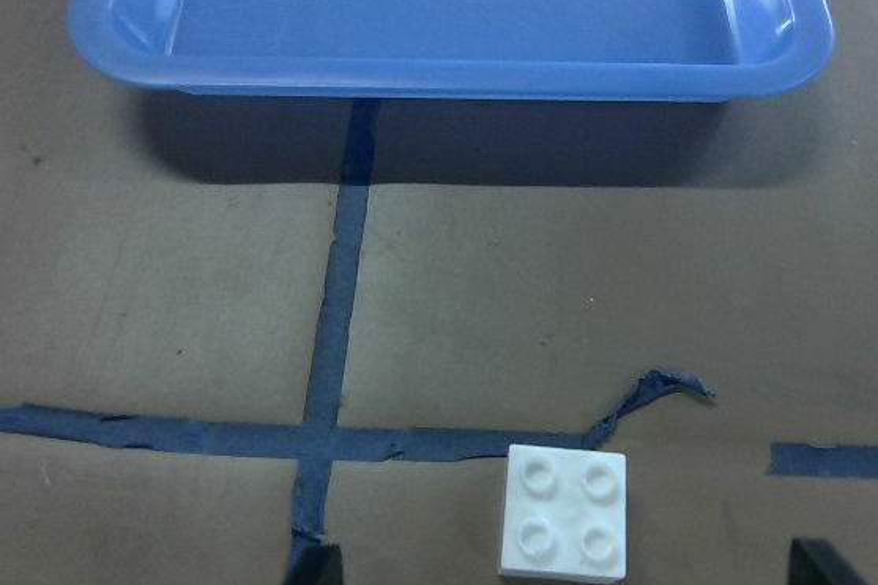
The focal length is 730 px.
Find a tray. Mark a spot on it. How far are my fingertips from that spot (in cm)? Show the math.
Where the fingertips would meet: pixel (563, 565), depth ≈ 16.0 cm
Tray: pixel (470, 8), depth ≈ 29.5 cm
Ahead = object depth - fingertip depth = 29.5 - 16.0 = 13.5 cm
Right of the fingertips ≈ -2.8 cm
Down from the fingertips ≈ -17.5 cm
Straight-line distance = sqrt(ahead^2 + right^2 + down^2) = sqrt(13.5^2 + (-2.8)^2 + (-17.5)^2) = 22.3 cm
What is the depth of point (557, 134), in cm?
27.0
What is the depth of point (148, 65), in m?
0.232
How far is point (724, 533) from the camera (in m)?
0.209
